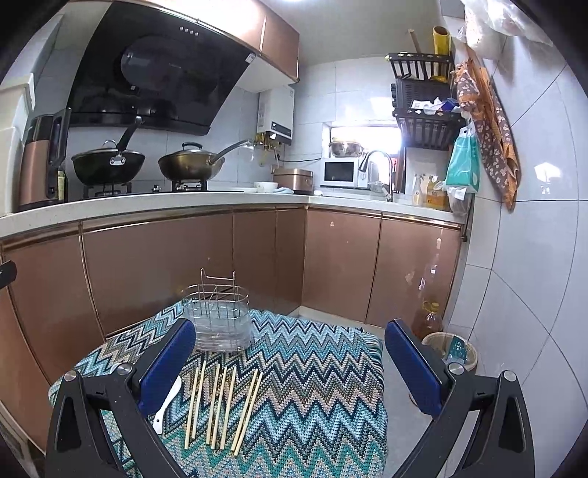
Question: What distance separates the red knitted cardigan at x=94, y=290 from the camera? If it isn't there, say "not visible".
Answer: not visible

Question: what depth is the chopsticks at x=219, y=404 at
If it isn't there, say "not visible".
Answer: 307 millimetres.

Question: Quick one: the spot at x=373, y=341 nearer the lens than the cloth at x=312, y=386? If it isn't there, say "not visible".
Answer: no

